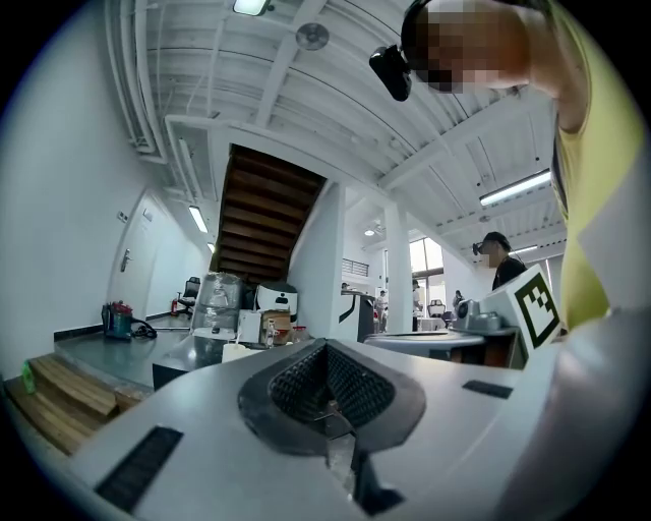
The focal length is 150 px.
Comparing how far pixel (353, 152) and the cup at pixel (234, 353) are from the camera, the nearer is the cup at pixel (234, 353).
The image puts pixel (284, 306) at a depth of 1.91 m.
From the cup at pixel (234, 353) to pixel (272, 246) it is 2.37 m.
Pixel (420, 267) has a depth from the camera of 6.22 m.
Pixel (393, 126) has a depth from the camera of 1.24 m.
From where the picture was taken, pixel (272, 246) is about 2.67 m away.
